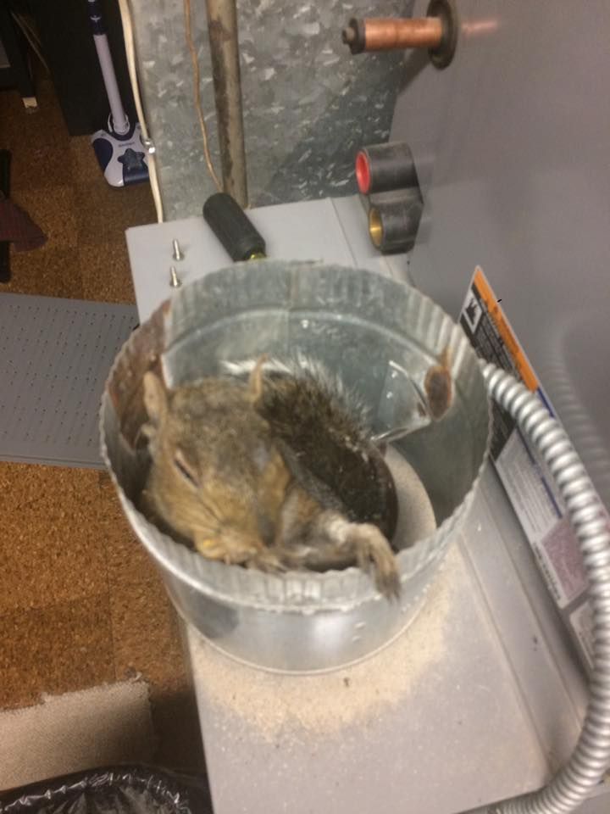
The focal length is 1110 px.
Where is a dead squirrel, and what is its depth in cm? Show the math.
Pixel: (267, 473)
Opposite edges: (145, 404), (396, 567)
Span in the image = √((396 - 145)² + (567 - 404)²) = 299 px
Real span ≈ 13.0 cm
Depth = focal length × real span / span in the image = 1110 × 13.0 / 299 = 48.3 cm
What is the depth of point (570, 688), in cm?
49.6
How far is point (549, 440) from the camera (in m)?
0.450
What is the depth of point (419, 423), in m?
0.538
